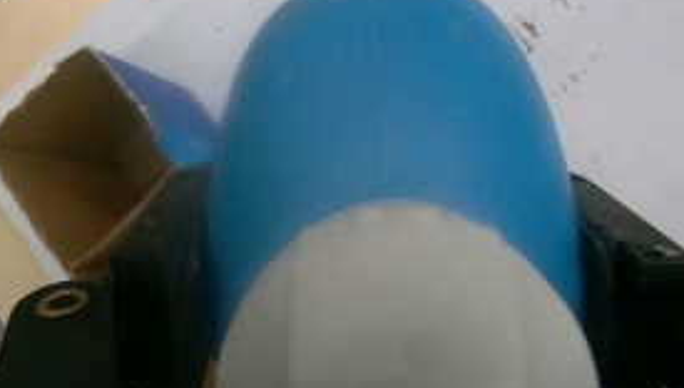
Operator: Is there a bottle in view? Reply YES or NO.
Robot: YES.
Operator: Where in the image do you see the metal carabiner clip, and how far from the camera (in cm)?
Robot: I don't see the metal carabiner clip anywhere in the frame.
